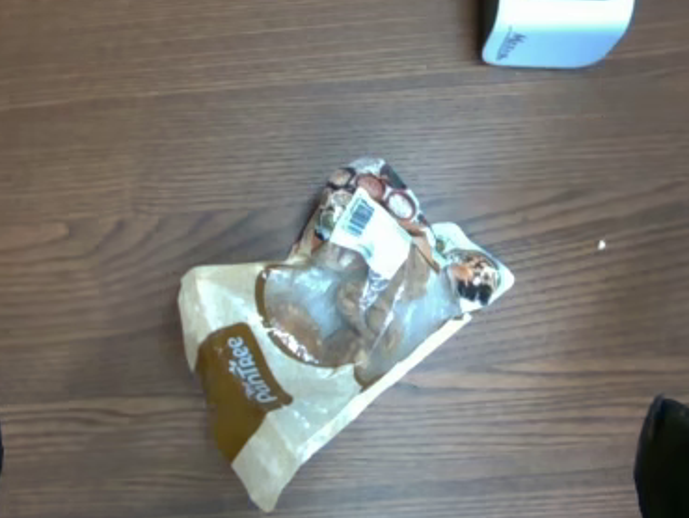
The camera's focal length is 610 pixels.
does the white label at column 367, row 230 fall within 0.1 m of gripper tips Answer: no
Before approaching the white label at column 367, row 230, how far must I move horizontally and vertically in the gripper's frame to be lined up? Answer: right by 0.036 m; down by 0.099 m
